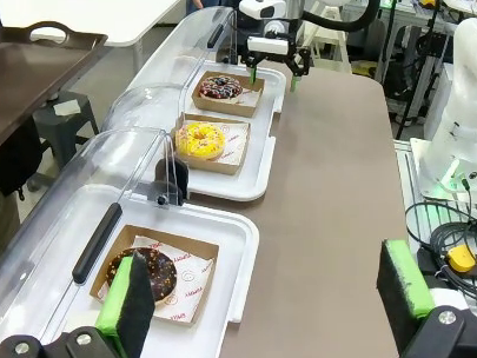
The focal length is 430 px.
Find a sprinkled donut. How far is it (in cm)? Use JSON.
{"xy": [220, 86], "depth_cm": 93.6}
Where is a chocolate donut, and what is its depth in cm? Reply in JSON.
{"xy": [163, 274], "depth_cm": 53.5}
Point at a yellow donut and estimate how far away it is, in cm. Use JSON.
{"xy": [199, 139], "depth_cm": 77.9}
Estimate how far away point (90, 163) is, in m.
0.519
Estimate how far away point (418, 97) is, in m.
2.607
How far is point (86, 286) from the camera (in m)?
0.524
